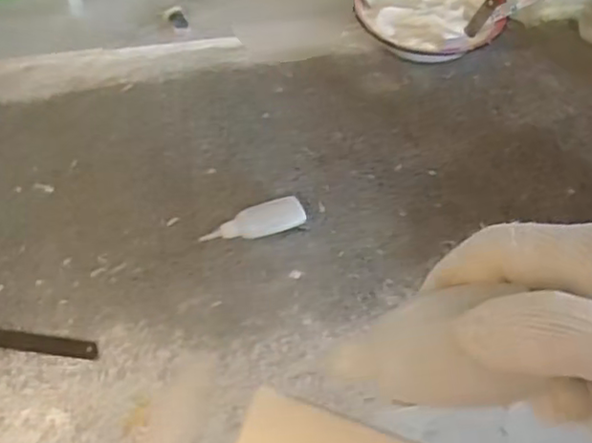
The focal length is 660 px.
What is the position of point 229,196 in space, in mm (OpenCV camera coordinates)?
(-70, -26, 686)

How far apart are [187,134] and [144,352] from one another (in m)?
0.290

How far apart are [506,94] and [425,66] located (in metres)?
0.114

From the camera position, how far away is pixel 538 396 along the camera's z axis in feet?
0.812

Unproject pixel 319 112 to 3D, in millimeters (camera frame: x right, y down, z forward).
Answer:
(28, -129, 773)

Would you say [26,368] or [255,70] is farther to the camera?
[255,70]

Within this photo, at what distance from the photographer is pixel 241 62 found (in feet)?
2.817

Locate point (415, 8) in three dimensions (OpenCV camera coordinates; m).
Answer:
(0.157, -0.280, 0.862)

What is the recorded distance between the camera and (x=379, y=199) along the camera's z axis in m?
0.677

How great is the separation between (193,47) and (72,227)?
34.0 cm

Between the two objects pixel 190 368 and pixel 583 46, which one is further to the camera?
pixel 583 46

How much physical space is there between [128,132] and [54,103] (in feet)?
0.394

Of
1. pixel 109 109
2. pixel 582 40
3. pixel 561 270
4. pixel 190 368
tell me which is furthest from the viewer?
pixel 582 40

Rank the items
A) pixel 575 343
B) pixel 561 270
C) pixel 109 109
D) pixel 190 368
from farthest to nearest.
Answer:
pixel 109 109 → pixel 190 368 → pixel 561 270 → pixel 575 343

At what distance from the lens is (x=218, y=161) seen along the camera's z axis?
2.361ft

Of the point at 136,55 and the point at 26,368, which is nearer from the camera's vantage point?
the point at 26,368

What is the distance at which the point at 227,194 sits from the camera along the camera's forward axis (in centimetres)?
68.8

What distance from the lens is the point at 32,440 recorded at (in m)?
0.498

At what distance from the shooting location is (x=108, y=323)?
0.575 meters

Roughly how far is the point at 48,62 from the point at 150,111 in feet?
0.633

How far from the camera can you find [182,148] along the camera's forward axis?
0.735m

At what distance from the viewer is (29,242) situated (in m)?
0.646

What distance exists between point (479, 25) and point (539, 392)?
66.5 cm
